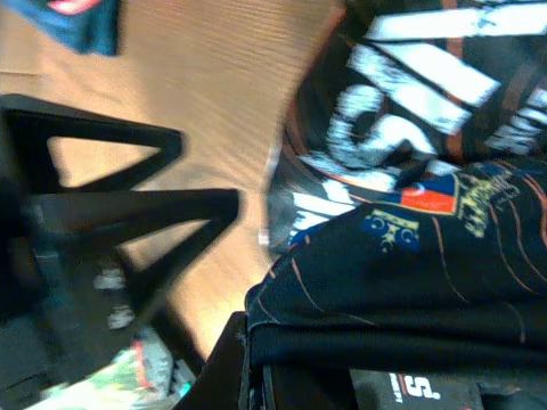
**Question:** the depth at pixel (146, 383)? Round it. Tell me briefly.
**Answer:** The estimated depth of pixel (146, 383) from the camera is 39 centimeters.

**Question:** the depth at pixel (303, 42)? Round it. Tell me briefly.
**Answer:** The estimated depth of pixel (303, 42) from the camera is 23 centimeters.

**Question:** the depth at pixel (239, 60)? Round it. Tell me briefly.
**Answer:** The estimated depth of pixel (239, 60) from the camera is 28 centimeters.

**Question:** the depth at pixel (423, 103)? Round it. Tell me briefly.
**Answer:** The estimated depth of pixel (423, 103) from the camera is 15 centimeters.

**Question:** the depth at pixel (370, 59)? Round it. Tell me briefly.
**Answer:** The estimated depth of pixel (370, 59) from the camera is 16 centimeters.

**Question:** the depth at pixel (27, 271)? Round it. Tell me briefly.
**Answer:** The estimated depth of pixel (27, 271) from the camera is 10 centimeters.

